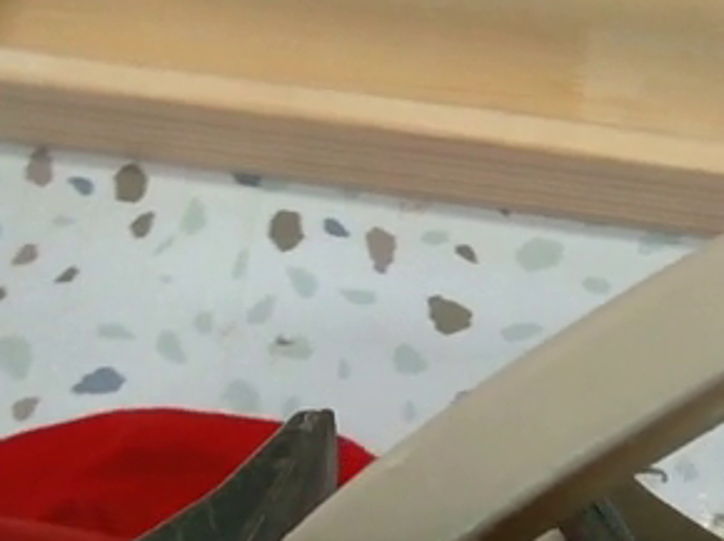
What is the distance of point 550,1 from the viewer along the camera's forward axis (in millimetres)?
450

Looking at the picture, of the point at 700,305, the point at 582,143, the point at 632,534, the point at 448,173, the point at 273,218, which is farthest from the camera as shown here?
the point at 273,218

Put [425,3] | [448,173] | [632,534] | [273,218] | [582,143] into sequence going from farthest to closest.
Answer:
[425,3] → [273,218] → [448,173] → [582,143] → [632,534]

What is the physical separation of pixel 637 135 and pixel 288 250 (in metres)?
0.149

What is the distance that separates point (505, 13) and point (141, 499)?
26.4 cm

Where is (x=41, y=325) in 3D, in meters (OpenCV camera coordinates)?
(-0.129, 0.023, 0.406)

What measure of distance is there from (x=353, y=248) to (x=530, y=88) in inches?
4.22

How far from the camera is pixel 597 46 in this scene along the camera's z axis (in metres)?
0.439

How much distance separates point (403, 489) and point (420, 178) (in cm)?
34.5

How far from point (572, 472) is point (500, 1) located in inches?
16.49

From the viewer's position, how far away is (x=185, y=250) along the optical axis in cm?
41.6

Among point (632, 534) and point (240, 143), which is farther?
point (240, 143)

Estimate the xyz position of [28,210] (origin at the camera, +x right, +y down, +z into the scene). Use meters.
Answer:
(-0.140, -0.025, 0.428)

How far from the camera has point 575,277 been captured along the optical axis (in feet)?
1.315

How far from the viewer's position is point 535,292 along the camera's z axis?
0.399 metres

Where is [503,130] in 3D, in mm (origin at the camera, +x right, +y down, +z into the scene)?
(53, -52, 369)

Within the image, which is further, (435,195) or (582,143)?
(435,195)

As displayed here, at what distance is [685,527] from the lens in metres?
0.094

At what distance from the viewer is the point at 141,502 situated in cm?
35.1

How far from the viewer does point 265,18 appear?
45.6cm

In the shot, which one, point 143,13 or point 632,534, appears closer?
point 632,534

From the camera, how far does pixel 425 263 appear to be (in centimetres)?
40.8

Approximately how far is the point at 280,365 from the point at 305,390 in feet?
0.048
